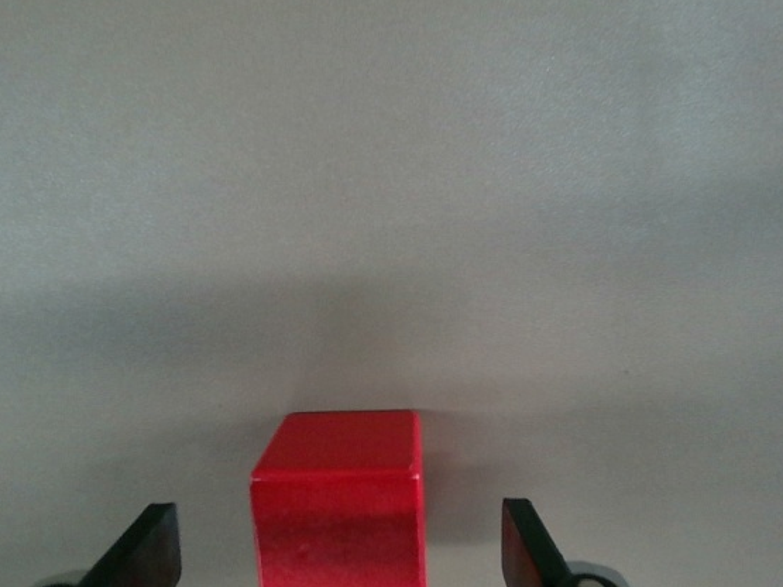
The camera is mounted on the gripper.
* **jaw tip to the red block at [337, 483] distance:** 0.6 in
